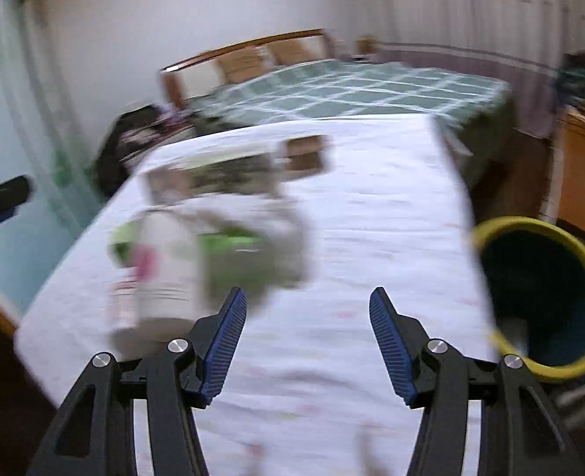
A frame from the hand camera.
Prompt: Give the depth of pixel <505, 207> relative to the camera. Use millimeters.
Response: I'd say 1264 mm.

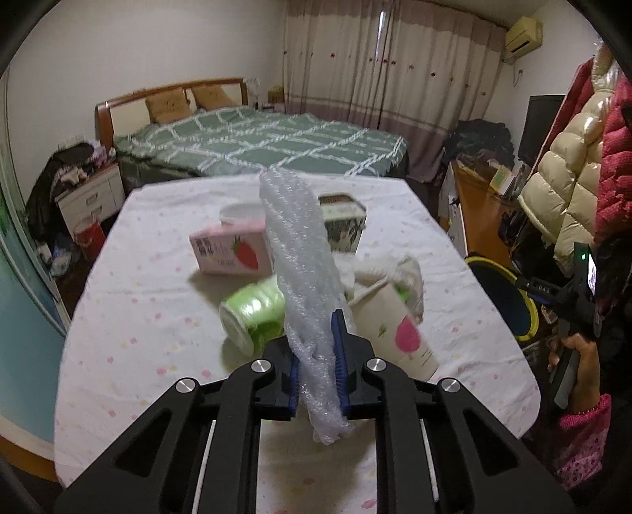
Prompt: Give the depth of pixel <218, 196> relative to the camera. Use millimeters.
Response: I'd say 440 mm.

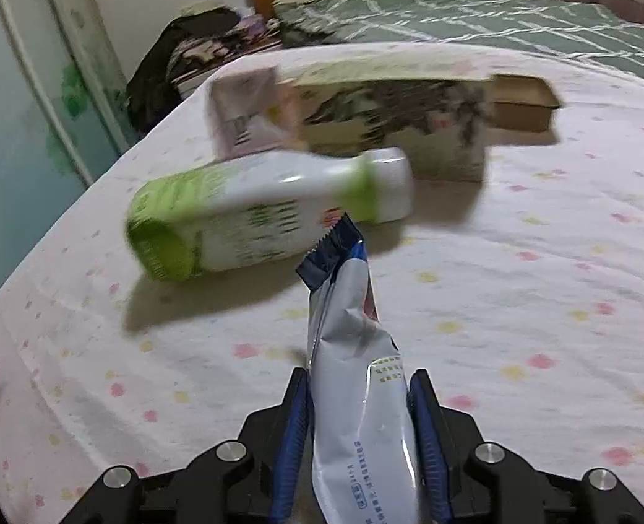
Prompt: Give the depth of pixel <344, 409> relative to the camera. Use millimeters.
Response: I'd say 106 mm.

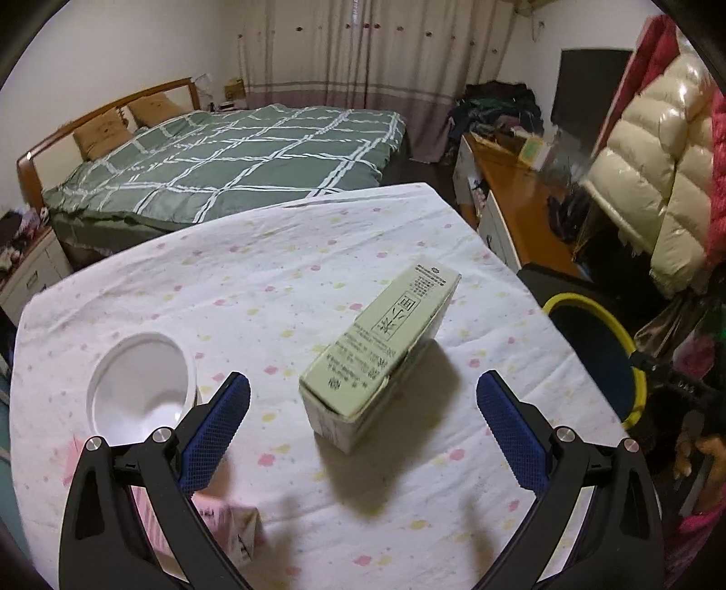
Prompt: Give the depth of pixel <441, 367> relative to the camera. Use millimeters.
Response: I'd say 208 mm.

